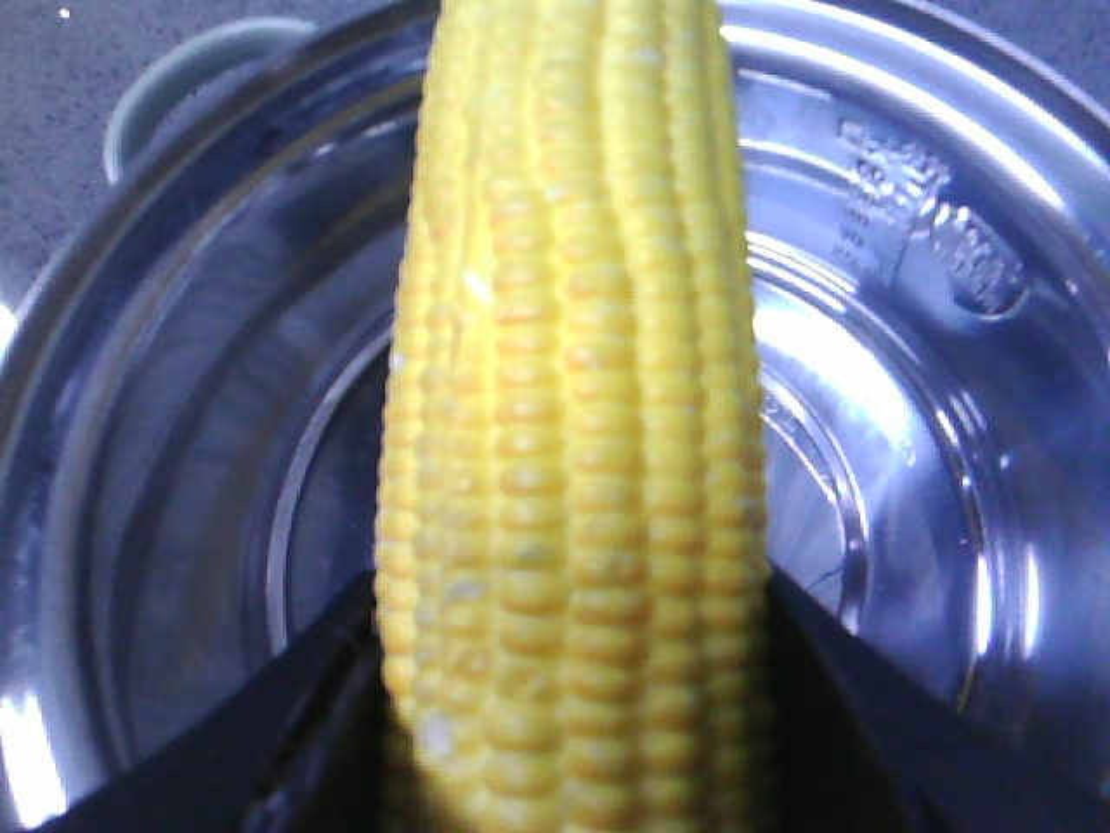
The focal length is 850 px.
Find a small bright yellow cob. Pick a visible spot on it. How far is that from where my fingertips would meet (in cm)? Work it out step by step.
Where the fingertips would meet: pixel (571, 630), depth ≈ 11.7 cm
Small bright yellow cob: pixel (573, 568), depth ≈ 8.9 cm
Forward = object depth − fingertip depth = 8.9 − 11.7 = -2.8 cm
Right of the fingertips ≈ -0.1 cm
Down from the fingertips ≈ -1.4 cm
Straight-line distance = √(forward² + right² + down²) = √((-2.8)² + (-0.1)² + (-1.4)²) = 3.1 cm
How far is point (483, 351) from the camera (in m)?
0.095
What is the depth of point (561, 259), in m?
0.097
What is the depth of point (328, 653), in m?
0.090
